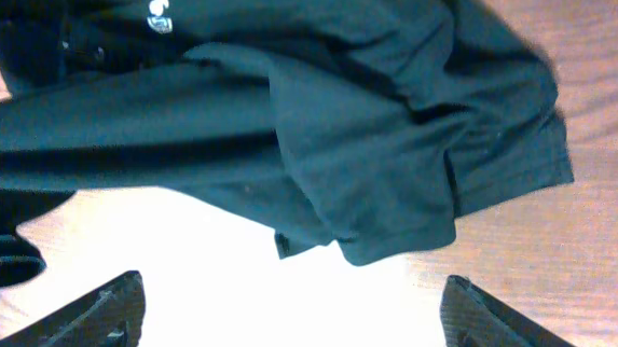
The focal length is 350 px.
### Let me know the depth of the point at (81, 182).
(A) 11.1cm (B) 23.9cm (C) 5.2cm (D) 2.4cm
(B) 23.9cm

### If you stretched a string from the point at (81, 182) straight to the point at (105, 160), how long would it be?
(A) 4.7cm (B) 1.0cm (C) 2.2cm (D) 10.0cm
(C) 2.2cm

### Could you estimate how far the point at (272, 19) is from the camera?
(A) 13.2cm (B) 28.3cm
(B) 28.3cm

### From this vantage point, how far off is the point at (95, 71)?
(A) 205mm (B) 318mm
(B) 318mm

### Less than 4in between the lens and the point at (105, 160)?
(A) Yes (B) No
(B) No

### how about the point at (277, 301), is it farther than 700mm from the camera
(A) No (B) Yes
(A) No

